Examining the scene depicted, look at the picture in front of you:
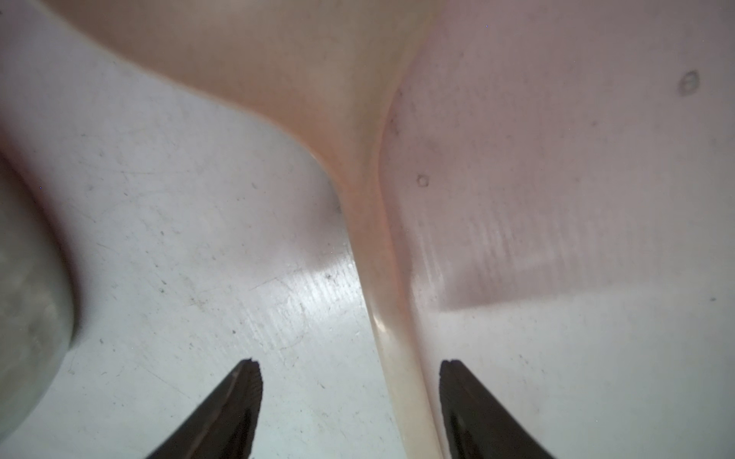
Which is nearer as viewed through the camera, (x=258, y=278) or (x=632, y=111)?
(x=632, y=111)

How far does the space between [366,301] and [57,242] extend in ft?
0.560

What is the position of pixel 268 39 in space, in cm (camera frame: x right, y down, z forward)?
(-3.1, -6.3, 9.1)

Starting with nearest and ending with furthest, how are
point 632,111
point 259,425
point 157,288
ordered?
point 632,111, point 157,288, point 259,425

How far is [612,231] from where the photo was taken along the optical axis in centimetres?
9.4

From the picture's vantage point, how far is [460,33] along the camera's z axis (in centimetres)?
8.2

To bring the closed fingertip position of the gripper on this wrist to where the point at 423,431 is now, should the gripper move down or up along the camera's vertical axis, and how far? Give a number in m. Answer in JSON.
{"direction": "down", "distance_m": 0.060}

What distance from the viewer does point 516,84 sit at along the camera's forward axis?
3.30 inches

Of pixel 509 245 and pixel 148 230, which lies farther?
pixel 148 230

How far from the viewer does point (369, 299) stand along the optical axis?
12.4 cm

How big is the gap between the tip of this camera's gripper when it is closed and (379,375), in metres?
0.054

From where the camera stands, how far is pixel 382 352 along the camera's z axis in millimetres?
135

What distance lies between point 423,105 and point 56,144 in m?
0.165

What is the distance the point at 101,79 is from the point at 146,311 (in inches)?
4.51

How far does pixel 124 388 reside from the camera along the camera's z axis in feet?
0.611

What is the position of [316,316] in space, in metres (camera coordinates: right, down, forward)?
(-0.020, 0.043, 0.134)

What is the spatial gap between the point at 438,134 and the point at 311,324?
0.105 m

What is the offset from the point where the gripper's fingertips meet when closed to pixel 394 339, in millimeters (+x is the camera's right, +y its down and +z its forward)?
(20, 2, 36)

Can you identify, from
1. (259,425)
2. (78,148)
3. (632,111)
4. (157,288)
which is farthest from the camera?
(259,425)

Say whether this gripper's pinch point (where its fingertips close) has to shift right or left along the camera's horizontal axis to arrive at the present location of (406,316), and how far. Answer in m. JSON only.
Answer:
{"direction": "right", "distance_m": 0.024}

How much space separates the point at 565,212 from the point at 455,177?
0.042 meters

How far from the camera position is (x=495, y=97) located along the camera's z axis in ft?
0.282

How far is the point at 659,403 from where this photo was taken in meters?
0.115

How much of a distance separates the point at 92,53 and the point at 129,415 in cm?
23.6

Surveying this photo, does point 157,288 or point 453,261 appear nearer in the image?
point 453,261

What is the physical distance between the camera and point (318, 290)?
12.9cm

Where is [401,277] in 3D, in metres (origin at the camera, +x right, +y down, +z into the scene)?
(0.021, 0.021, 0.118)
